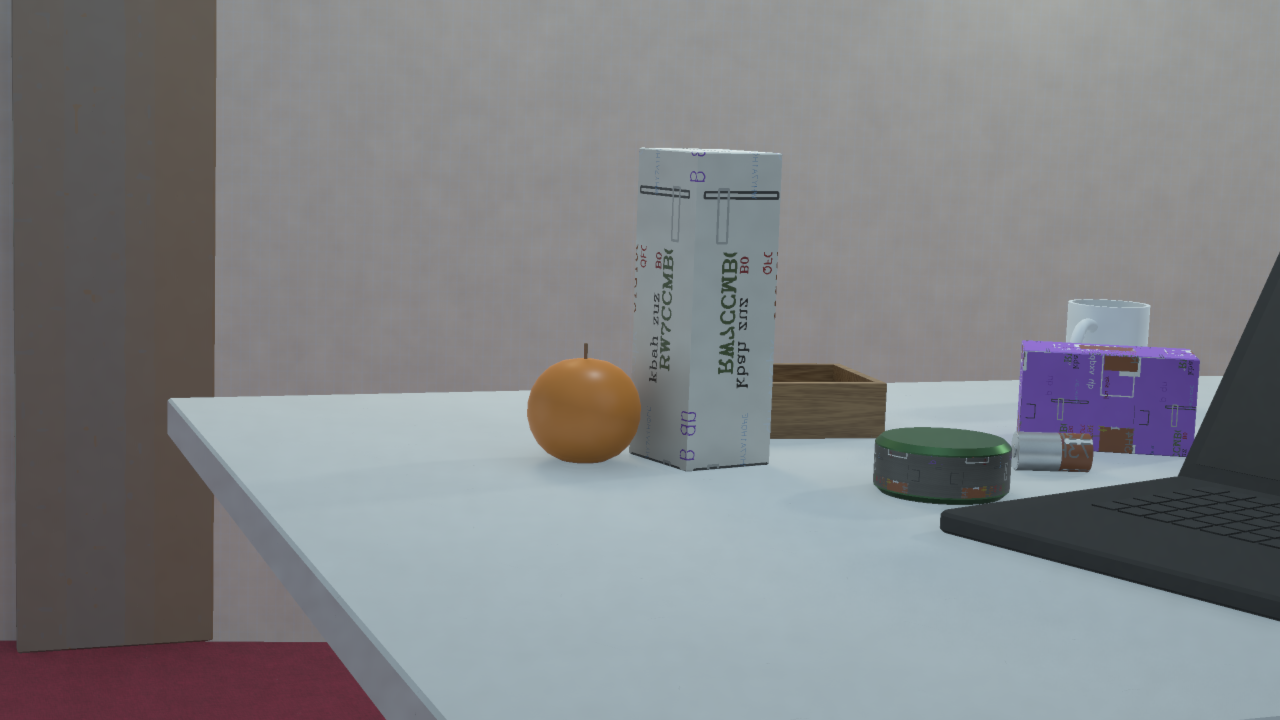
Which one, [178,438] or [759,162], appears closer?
[759,162]

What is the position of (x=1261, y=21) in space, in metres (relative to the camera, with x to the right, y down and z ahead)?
(1.222, -0.666, 3.871)

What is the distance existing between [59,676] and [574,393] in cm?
258.2

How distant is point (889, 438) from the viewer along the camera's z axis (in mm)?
1222

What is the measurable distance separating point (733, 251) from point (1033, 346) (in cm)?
27.9

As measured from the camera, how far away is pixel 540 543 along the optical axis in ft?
3.47

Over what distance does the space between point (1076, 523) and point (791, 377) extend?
17.36 inches

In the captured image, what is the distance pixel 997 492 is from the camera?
1.21 meters

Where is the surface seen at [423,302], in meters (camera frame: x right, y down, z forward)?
(-0.416, -0.110, 3.780)

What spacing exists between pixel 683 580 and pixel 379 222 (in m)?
2.84

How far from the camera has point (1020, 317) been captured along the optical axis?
3.90 metres

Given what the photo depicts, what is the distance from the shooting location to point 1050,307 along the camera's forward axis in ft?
12.81

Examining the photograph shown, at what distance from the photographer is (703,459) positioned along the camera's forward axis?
4.205 ft

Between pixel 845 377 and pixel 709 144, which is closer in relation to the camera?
pixel 845 377

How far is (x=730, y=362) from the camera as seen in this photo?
4.210 ft

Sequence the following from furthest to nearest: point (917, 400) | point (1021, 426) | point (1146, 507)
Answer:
point (917, 400) → point (1021, 426) → point (1146, 507)

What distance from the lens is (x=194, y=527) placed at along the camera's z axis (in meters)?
3.78
